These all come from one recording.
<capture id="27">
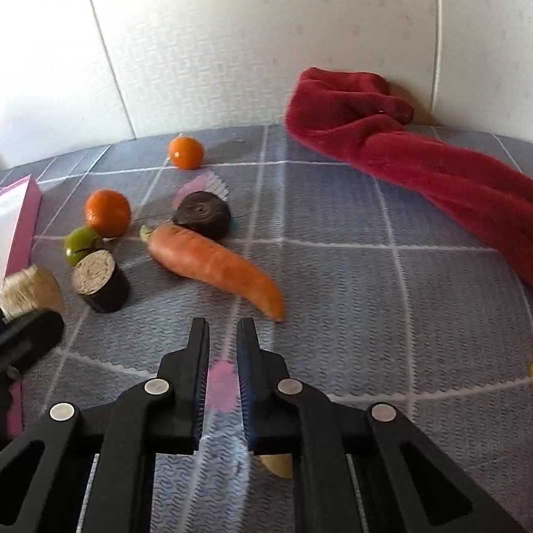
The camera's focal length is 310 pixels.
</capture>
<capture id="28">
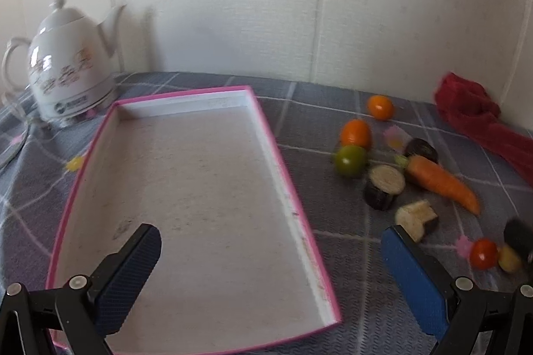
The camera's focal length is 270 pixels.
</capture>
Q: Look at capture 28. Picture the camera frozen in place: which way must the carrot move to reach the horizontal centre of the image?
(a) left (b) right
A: a
